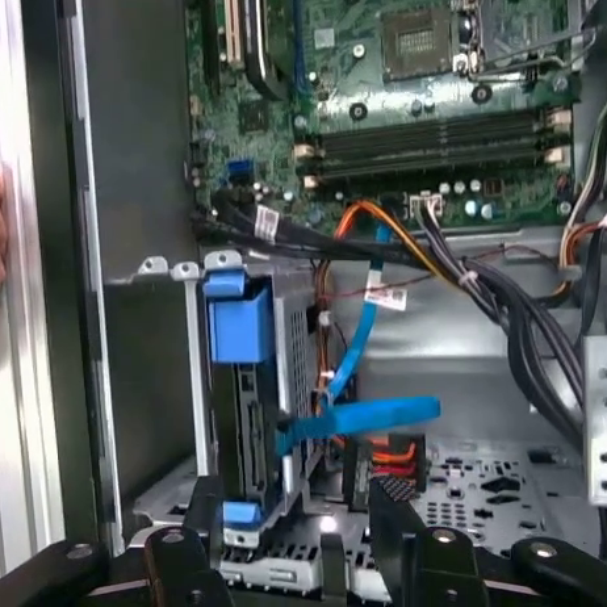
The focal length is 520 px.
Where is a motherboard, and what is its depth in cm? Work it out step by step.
Location: (401, 93)
Edge pixels: (189, 104), (572, 104)
Size in the image = 572 - 189 = 383 px
Real size ≈ 24.2 cm
Depth = focal length × real size / size in the image = 520 × 24.2 / 383 = 32.9 cm
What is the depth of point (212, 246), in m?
0.379
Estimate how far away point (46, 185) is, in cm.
22.9
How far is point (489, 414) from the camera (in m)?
0.343
